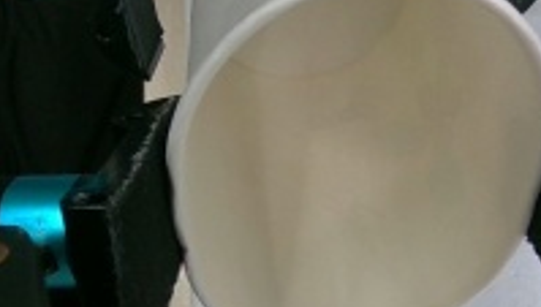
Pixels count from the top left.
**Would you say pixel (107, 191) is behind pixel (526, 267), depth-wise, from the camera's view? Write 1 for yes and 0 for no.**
0

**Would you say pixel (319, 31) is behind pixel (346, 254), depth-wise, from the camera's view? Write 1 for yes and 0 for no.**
1

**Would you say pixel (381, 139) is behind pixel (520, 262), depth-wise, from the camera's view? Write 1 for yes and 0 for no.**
0

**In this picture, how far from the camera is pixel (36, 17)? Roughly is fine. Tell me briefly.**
The camera is 35 centimetres from pixel (36, 17).

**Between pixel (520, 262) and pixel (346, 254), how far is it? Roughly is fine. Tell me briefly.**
It's about 10 centimetres.

